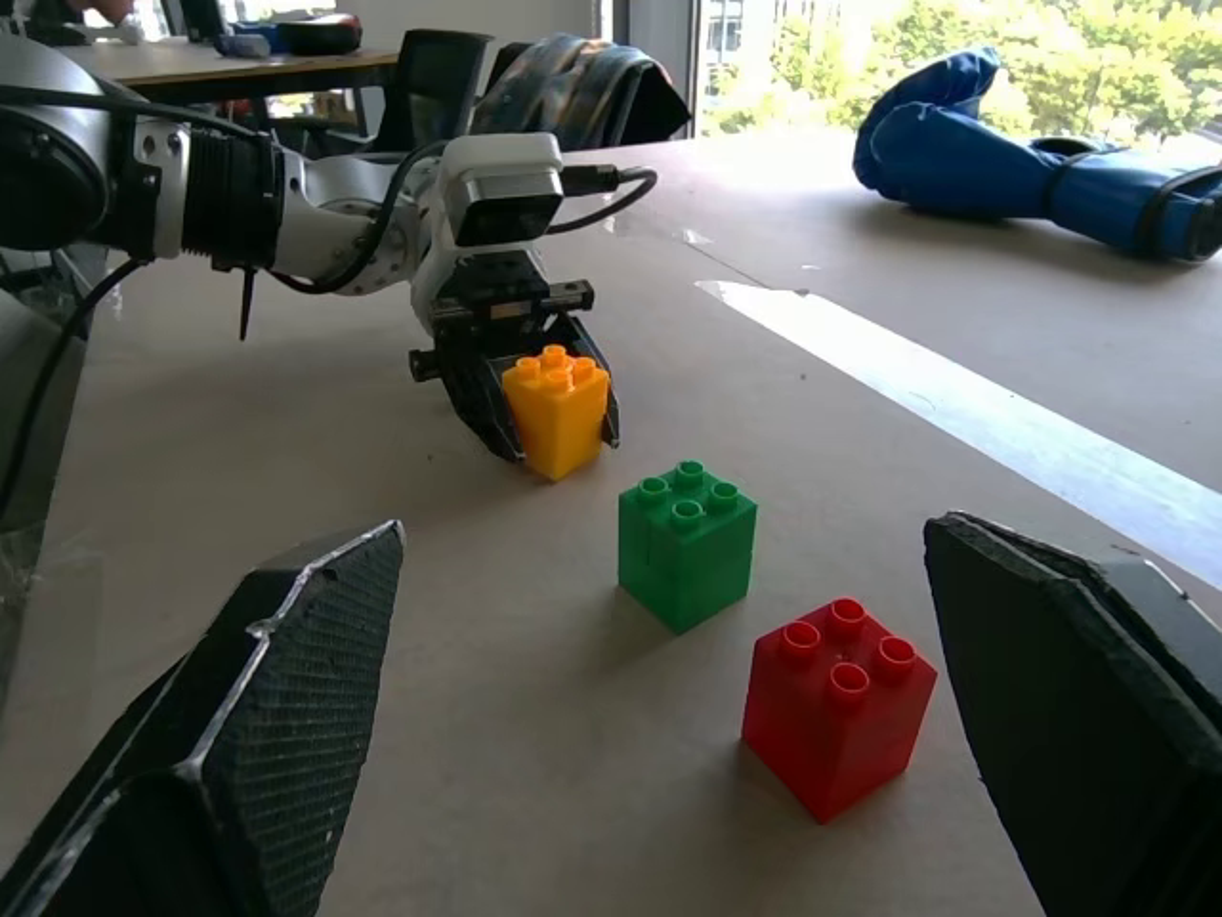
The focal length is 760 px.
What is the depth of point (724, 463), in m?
0.307
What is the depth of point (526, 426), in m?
0.292
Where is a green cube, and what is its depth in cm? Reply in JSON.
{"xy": [684, 520], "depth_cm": 21.5}
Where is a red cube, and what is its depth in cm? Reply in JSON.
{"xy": [837, 696], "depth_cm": 16.4}
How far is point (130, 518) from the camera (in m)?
0.284
